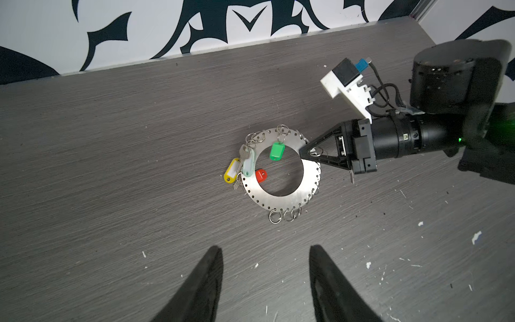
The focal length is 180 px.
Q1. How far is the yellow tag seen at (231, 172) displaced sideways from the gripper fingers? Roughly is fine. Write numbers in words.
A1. fifty-five millimetres left

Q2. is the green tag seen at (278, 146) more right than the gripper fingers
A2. yep

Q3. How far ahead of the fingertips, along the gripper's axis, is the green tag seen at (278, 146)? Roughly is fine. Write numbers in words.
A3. two hundred thirty-four millimetres

